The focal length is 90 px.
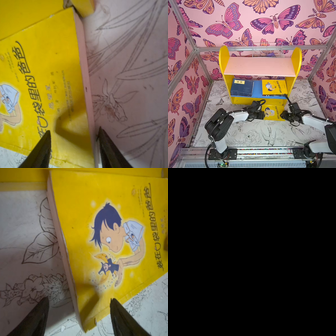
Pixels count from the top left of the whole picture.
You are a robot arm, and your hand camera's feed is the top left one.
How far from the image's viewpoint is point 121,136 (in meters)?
0.09

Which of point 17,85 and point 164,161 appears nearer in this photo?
point 164,161

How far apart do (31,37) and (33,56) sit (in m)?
0.02

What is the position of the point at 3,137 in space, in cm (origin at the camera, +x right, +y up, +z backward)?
(-12.6, -7.8, -13.8)

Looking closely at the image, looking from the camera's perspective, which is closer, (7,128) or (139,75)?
(139,75)

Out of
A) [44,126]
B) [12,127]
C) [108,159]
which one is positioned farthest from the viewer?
[12,127]

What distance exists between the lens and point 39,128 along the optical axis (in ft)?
0.36

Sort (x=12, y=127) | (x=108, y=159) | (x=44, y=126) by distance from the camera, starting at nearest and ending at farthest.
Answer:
(x=108, y=159) < (x=44, y=126) < (x=12, y=127)

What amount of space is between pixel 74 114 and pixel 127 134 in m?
0.05

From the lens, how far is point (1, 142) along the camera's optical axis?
0.467ft

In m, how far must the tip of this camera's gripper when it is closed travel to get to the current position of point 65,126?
0.01

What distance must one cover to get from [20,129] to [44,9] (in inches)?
5.44

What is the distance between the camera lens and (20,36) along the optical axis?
0.297 feet

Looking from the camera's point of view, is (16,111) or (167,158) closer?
(167,158)

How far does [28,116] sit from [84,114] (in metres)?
0.07

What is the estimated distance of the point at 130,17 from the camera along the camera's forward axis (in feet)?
0.26

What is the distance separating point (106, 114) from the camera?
0.314 ft

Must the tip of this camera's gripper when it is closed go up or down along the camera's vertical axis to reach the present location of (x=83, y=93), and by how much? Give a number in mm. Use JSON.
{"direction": "up", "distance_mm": 41}

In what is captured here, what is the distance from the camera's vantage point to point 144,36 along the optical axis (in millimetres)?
78

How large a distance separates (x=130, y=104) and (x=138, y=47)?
0.148 feet

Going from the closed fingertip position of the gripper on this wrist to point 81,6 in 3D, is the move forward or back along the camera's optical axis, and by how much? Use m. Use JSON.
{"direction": "back", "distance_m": 0.020}

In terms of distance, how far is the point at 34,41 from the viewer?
0.09 metres

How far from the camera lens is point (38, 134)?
111 mm

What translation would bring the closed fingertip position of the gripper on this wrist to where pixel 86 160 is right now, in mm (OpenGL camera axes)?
(13, -21, 1)

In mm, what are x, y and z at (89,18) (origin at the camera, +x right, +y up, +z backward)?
(4, 58, -89)

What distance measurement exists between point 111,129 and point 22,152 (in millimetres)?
128

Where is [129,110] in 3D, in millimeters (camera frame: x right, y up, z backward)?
(40, -22, -89)
